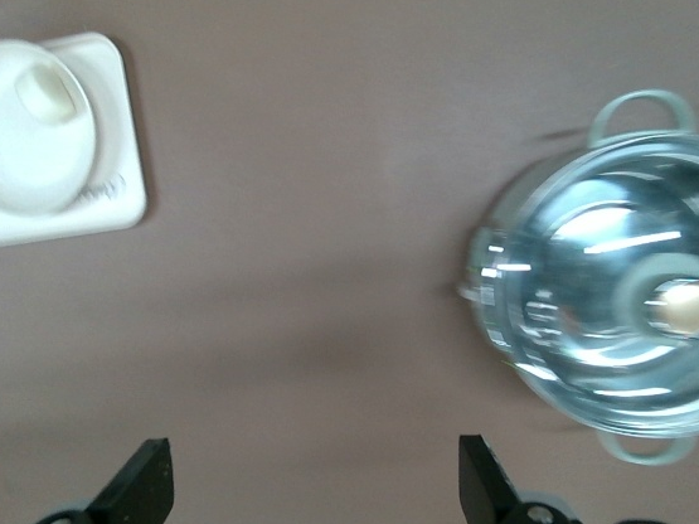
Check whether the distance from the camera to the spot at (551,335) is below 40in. yes
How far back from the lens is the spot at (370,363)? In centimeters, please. Estimated at 56cm.
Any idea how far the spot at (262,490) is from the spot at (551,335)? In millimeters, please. I'd say 398mm.
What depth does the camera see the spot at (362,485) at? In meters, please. I'd estimate 0.58m.
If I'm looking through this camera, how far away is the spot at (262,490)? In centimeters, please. 60cm.
